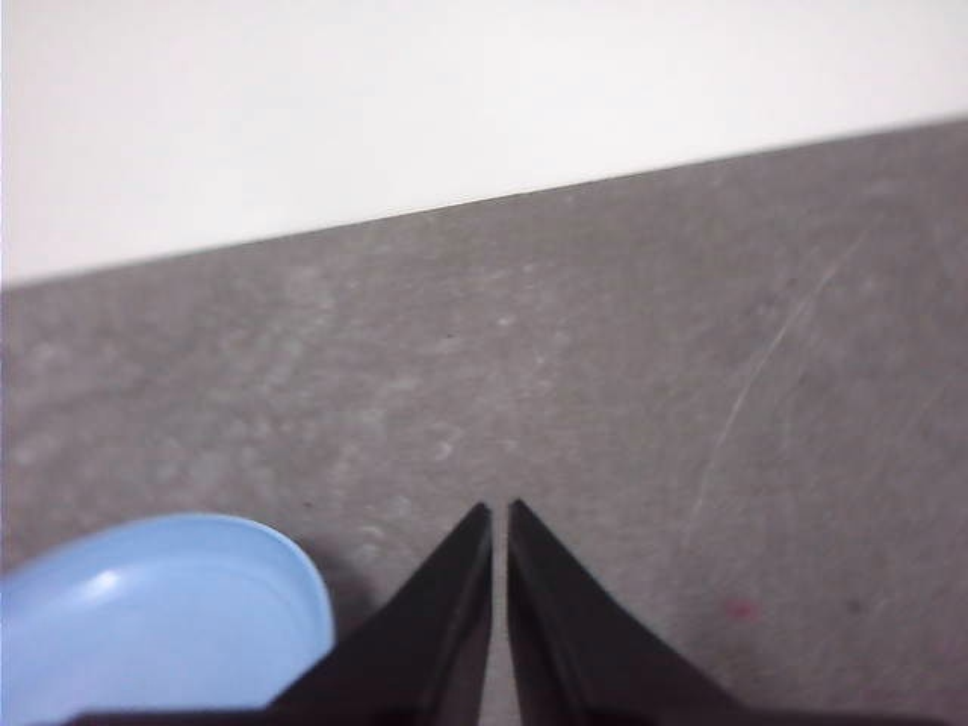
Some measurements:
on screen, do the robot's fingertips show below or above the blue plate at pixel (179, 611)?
above

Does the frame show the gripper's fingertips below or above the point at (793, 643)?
above

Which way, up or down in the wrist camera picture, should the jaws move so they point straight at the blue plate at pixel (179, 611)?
down

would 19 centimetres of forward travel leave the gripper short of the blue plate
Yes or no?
no

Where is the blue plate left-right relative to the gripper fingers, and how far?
13.7 centimetres left

